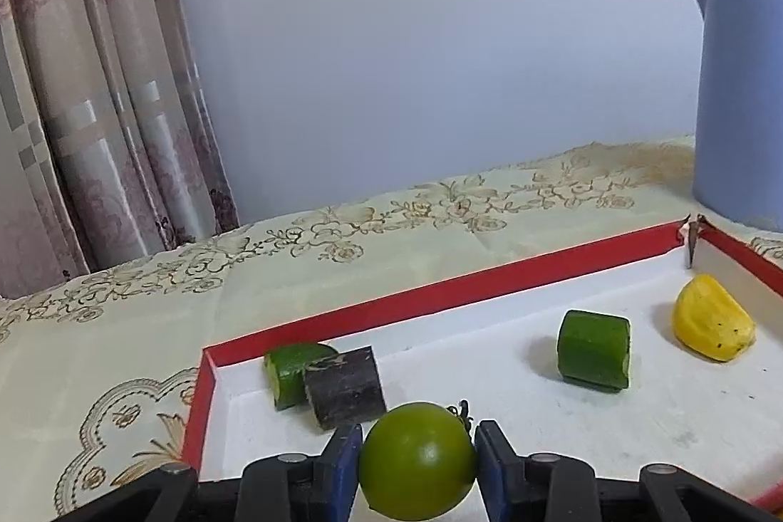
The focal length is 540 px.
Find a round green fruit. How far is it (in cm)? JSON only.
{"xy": [416, 459], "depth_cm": 13.0}
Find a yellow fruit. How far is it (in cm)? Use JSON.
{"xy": [709, 321], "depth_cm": 24.7}
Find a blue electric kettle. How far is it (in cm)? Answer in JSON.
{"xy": [780, 141], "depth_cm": 33.1}
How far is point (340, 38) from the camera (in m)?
0.987
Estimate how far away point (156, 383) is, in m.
0.312
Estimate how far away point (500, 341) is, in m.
0.293
